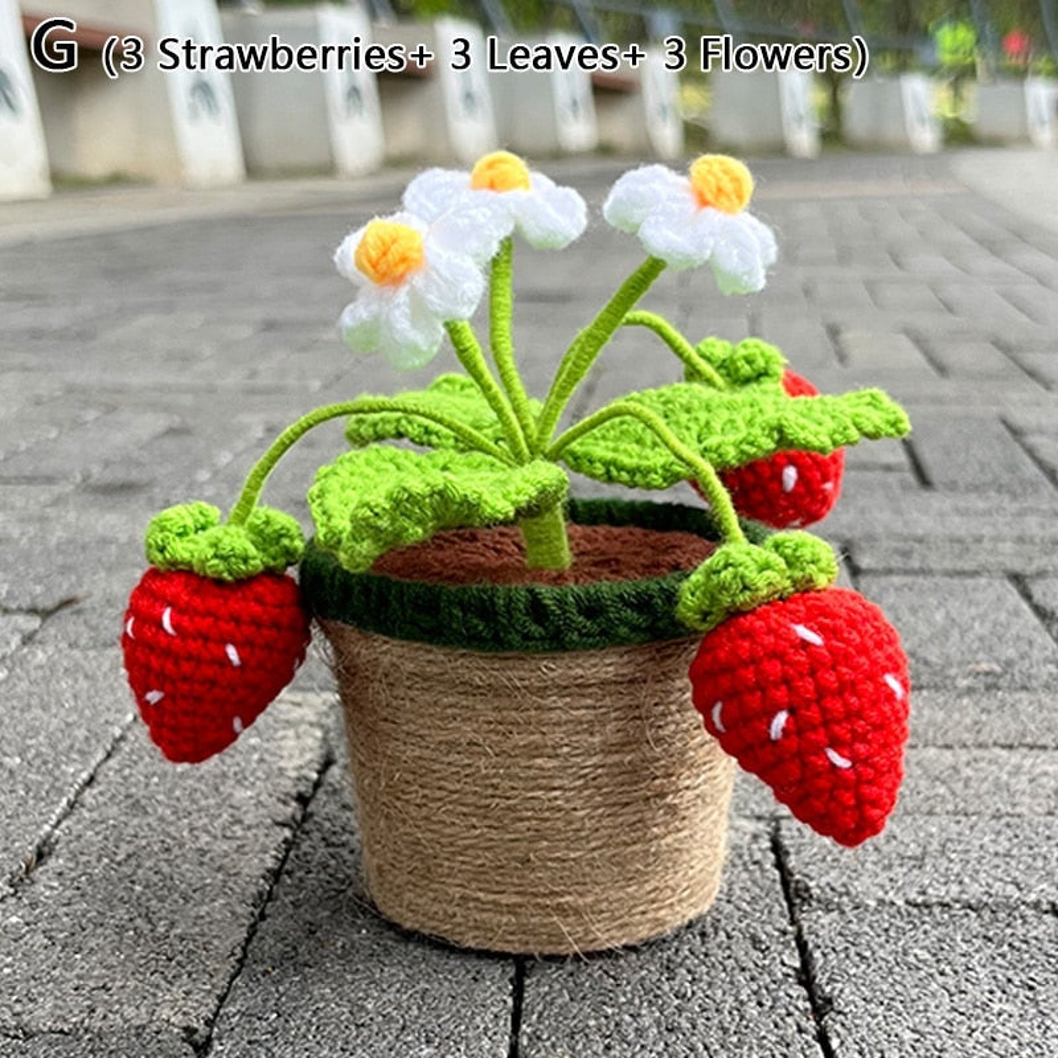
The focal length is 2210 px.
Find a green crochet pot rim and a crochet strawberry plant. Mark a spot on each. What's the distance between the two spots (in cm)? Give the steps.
Green crochet pot rim: at (519, 603), depth ≈ 51.1 cm
Crochet strawberry plant: at (520, 464), depth ≈ 54.5 cm
Offset in the image plane ≈ 3.3 cm
Depth offset = 54.5 - 51.1 = 3.4 cm
Distance = √(offset in the image plane² + depth offset²) = √(3.3² + 3.4²) = 4.7 cm
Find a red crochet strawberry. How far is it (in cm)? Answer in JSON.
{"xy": [812, 706], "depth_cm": 48.4}
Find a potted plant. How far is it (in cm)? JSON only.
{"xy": [538, 589], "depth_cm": 51.2}
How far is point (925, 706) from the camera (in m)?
0.712
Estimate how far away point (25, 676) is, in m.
0.728
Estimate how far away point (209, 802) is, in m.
0.634
